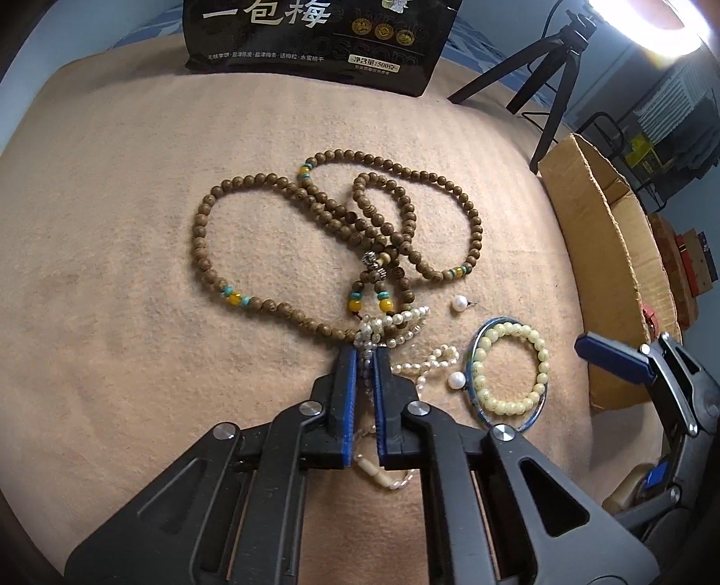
Of point (310,452) and point (233,321), the one with the larger depth is point (233,321).
Point (285,389) and point (235,186) differ in depth, and the closer of them is point (285,389).
Between point (406,418) and point (397,314), the nearer to the camera turns out to be point (406,418).
Point (366,385) lies at roughly 12 centimeters from the camera.
